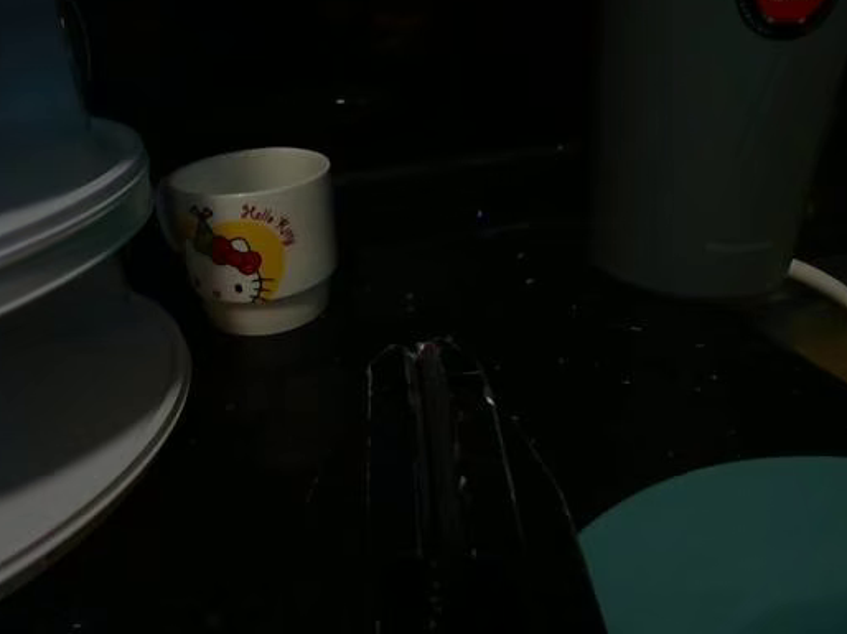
width of the small white cup @ (248,214)?
1: 8 cm
2: 15 cm
3: 4 cm
4: 2 cm
1: 8 cm
Please compare the small white cup @ (248,214) and the white hose @ (804,272) and say which is nearer to the camera.
1: the small white cup
2: the white hose
1: the small white cup
Give the 3D distance separating the small white cup @ (248,214) and the white hose @ (804,272).
1: 32 cm
2: 63 cm
1: 32 cm
